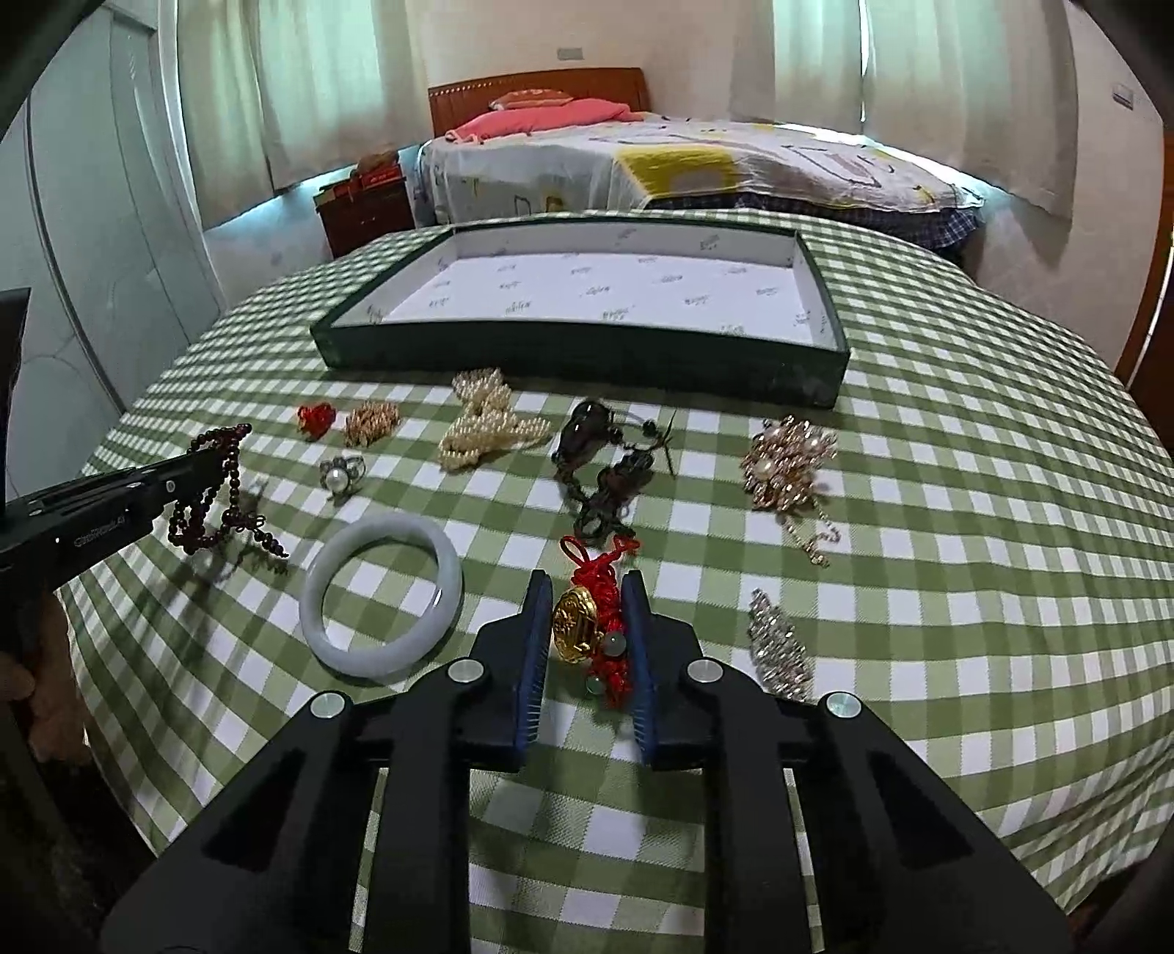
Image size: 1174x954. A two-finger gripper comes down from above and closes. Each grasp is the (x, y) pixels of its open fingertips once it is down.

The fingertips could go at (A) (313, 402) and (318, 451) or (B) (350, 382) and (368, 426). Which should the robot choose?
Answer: A

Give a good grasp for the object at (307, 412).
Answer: [[314, 401], [322, 450]]

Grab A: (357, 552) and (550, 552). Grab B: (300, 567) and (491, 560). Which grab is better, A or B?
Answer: B

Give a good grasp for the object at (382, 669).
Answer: [[297, 666], [460, 518]]

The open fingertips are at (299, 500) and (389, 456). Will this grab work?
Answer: Yes

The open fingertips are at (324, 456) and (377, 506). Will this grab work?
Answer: Yes

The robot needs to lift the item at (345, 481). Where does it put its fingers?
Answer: [[302, 524], [385, 441]]

